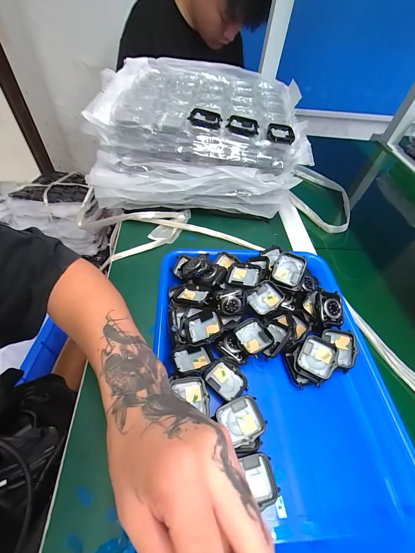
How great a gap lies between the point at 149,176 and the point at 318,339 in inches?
14.11

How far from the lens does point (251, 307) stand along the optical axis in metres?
0.305

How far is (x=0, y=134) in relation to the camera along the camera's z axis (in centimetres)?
100.6

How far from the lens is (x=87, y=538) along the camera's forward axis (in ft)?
0.652

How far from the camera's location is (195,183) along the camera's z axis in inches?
15.90

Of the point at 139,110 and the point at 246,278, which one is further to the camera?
the point at 139,110

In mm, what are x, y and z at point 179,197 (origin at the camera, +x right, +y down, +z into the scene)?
(-49, -137, 421)

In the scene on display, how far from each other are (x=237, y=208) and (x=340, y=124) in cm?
121.3

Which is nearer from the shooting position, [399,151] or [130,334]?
[130,334]

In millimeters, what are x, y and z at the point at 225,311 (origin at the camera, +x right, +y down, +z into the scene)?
(22, 43, 302)

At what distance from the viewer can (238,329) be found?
0.990 feet

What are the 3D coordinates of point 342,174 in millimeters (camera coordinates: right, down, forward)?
(510, -385, 920)

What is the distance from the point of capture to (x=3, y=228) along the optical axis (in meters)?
0.261

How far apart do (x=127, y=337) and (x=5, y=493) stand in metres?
0.201

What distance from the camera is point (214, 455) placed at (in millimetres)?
134

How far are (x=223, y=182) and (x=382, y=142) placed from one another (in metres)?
0.659

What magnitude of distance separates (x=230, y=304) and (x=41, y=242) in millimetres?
230

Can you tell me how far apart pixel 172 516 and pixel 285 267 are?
0.281 m

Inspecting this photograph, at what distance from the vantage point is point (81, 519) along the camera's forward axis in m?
0.205

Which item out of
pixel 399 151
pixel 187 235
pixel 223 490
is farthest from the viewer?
pixel 399 151

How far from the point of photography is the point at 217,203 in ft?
1.441

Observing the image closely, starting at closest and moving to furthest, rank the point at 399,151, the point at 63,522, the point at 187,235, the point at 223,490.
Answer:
the point at 223,490, the point at 63,522, the point at 187,235, the point at 399,151

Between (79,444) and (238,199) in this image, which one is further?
(238,199)
